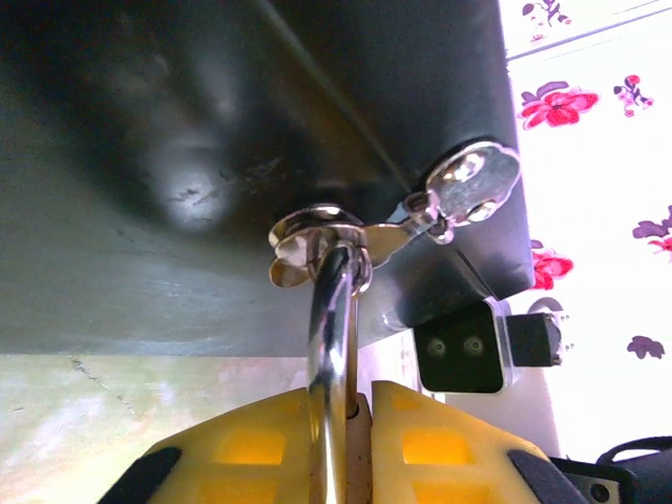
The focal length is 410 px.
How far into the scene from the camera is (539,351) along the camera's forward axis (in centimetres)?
17.6

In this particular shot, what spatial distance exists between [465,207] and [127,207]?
0.06 meters

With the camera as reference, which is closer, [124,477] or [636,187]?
[124,477]

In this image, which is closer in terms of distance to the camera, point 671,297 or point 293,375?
point 293,375

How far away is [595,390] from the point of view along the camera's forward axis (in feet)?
1.91

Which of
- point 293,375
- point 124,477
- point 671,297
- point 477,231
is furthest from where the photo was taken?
point 671,297

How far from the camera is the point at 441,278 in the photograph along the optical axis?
13.4 centimetres

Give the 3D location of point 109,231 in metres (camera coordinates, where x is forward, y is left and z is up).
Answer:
(0.073, 0.040, 0.004)

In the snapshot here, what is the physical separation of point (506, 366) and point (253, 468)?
0.480ft

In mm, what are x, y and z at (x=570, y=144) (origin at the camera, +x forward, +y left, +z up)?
(663, -381, 174)

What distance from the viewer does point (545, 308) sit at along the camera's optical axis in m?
0.63

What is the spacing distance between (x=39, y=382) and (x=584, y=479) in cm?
18.4

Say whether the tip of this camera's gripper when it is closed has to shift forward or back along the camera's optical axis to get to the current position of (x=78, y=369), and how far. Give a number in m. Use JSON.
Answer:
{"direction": "forward", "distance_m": 0.030}

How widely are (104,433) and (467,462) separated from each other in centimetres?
11.7

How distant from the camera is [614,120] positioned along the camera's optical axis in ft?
2.10

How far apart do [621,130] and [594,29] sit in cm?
17.1

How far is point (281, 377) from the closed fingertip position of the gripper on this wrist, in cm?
13.6

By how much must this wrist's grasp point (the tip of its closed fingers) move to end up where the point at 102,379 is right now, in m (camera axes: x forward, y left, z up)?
(0.037, 0.076, -0.011)

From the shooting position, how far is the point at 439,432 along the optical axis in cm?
7.0

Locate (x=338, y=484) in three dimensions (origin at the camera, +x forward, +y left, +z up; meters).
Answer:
(0.061, 0.000, -0.035)

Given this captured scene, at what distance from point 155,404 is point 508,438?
12.7cm

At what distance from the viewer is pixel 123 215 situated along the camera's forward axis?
69 mm

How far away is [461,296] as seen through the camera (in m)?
0.16

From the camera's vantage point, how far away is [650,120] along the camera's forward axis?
0.62 metres

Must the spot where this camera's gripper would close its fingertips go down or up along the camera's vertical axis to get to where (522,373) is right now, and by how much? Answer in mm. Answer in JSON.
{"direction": "down", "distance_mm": 25}

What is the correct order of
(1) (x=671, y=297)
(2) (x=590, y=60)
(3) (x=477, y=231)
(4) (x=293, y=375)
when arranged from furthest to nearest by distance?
(2) (x=590, y=60)
(1) (x=671, y=297)
(4) (x=293, y=375)
(3) (x=477, y=231)
